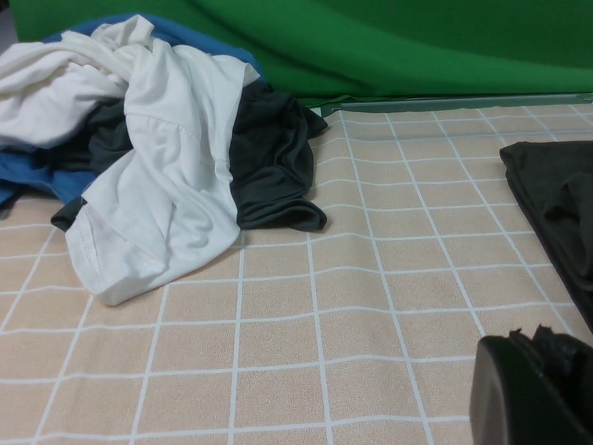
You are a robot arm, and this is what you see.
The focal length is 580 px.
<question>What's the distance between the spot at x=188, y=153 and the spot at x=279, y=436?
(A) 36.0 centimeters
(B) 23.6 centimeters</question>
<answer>(B) 23.6 centimeters</answer>
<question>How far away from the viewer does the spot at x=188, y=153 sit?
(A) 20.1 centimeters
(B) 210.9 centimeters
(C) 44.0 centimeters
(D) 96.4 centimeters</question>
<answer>(C) 44.0 centimeters</answer>
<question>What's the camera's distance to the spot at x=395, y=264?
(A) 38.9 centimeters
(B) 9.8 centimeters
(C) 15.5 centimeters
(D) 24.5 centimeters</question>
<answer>(A) 38.9 centimeters</answer>
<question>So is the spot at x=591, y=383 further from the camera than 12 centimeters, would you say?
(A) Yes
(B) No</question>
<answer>(B) No</answer>
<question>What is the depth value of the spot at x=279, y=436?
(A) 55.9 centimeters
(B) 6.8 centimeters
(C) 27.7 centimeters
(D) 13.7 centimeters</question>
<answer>(C) 27.7 centimeters</answer>
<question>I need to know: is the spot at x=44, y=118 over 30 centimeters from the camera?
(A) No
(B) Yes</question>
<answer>(B) Yes</answer>
